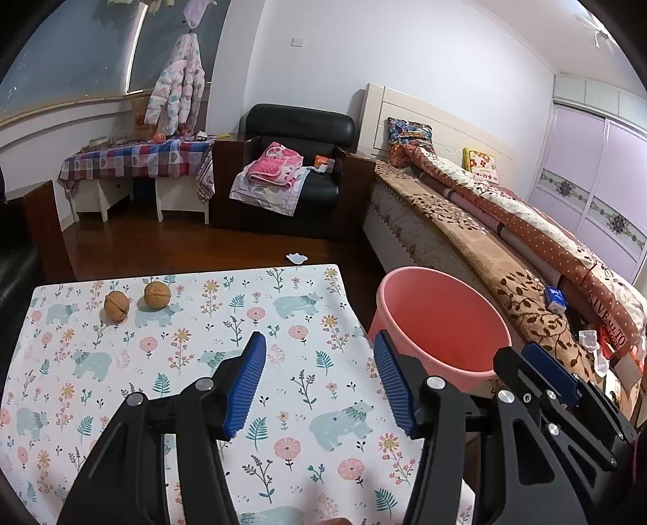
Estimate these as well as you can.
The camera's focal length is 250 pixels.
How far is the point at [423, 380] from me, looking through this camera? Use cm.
roughly 7.9 cm

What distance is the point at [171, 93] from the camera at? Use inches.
roughly 41.7 in

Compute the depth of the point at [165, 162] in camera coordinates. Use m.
roughly 1.132 m

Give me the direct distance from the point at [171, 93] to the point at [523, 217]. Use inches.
roughly 77.0 in

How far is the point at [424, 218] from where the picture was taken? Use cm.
roughly 85.3 cm

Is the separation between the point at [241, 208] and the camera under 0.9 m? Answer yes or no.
no

